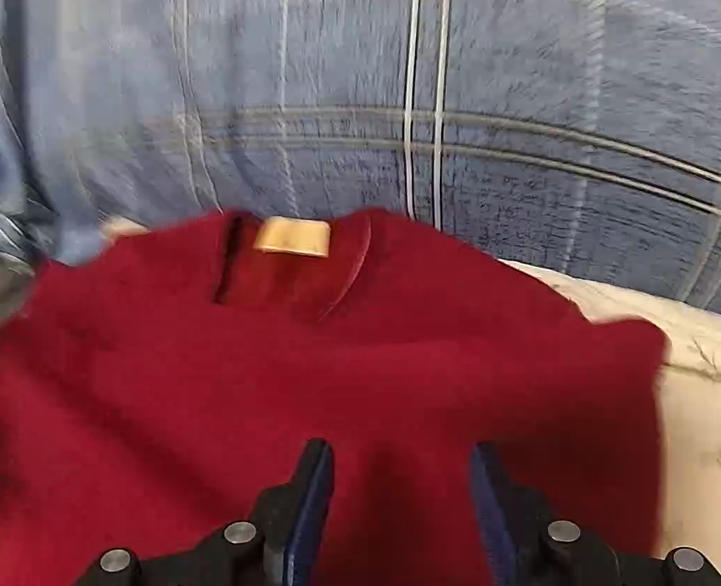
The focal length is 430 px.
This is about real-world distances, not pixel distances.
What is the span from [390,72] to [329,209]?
0.08 metres

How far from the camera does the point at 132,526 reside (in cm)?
14.2

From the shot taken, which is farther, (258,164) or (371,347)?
(258,164)

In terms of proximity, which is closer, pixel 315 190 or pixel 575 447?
pixel 575 447

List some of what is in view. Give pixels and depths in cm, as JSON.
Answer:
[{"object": "blue plaid duvet", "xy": [532, 68], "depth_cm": 15.7}]

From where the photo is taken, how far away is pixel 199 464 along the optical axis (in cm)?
16.6

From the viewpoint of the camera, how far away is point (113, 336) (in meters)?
0.24

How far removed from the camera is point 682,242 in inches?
6.23

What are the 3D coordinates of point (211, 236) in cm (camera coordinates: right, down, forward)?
(-9.6, -3.8, 26.4)

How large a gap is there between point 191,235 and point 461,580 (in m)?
0.25

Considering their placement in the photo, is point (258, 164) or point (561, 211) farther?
point (258, 164)

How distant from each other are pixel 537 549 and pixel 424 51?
192 millimetres

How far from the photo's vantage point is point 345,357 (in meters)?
0.18

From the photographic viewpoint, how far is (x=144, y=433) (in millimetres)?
181

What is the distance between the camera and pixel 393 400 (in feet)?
0.52

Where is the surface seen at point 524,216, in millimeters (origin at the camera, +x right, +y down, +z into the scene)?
(76, -37, 190)

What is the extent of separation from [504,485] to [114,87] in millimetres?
332

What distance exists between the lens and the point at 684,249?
15.9 centimetres
